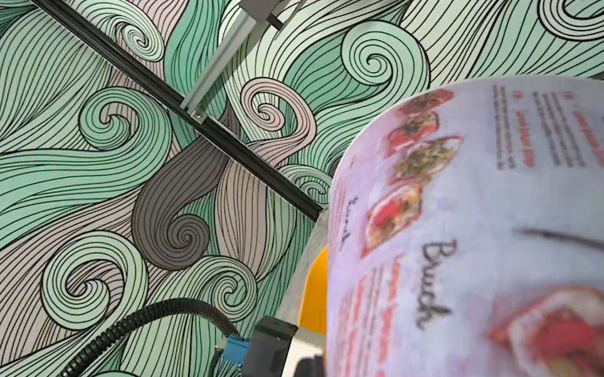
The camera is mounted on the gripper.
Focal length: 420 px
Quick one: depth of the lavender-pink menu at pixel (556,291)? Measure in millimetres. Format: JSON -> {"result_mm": 66}
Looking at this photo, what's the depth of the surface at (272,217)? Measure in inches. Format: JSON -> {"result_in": 39.9}
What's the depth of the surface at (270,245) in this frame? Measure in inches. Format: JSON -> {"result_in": 39.1}
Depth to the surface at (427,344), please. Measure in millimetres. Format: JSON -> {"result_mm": 70}
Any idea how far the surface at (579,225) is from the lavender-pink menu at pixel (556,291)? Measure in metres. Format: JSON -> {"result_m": 0.012}
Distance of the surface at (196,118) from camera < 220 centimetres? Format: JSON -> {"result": true}
